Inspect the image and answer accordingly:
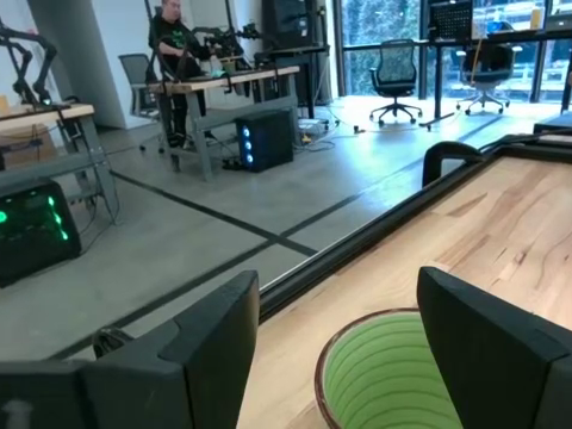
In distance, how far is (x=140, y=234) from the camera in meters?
2.672

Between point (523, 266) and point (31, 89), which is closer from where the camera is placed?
point (523, 266)

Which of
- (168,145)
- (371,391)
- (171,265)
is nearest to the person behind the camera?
(371,391)

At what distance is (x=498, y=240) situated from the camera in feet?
1.472

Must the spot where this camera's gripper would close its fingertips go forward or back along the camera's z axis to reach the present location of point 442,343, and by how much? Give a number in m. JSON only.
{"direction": "back", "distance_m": 0.019}

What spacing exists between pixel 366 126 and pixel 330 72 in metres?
1.446

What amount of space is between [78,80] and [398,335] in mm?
6882

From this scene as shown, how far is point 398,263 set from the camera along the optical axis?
1.404 feet

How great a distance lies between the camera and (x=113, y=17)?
5.141 metres

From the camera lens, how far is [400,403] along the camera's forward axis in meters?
0.209

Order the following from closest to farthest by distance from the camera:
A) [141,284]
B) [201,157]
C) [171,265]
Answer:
[141,284] < [171,265] < [201,157]

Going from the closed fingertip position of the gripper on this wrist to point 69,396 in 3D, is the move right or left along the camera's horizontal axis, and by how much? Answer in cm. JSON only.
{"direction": "left", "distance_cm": 3.5}

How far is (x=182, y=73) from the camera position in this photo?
3485 millimetres

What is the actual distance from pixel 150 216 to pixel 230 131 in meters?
1.452

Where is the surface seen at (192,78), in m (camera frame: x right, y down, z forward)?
(-0.829, -1.212, 3.466)

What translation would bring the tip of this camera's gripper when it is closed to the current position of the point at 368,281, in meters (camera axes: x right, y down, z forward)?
(0.073, 0.051, 0.294)

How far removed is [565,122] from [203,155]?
2.693 m

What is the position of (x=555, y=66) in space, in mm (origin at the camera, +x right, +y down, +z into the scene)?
(3026, -1665, 4185)

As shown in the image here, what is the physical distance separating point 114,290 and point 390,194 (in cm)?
186.9

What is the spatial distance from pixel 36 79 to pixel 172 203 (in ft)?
4.202

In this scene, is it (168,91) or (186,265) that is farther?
(168,91)

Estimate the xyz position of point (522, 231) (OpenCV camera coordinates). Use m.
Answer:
(0.290, 0.021, 0.459)

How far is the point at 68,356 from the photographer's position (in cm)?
162.4

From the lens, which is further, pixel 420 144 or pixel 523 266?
pixel 420 144

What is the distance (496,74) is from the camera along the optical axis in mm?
4152

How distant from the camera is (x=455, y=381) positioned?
0.276 feet

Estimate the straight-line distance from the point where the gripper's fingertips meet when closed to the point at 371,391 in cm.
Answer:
11.9
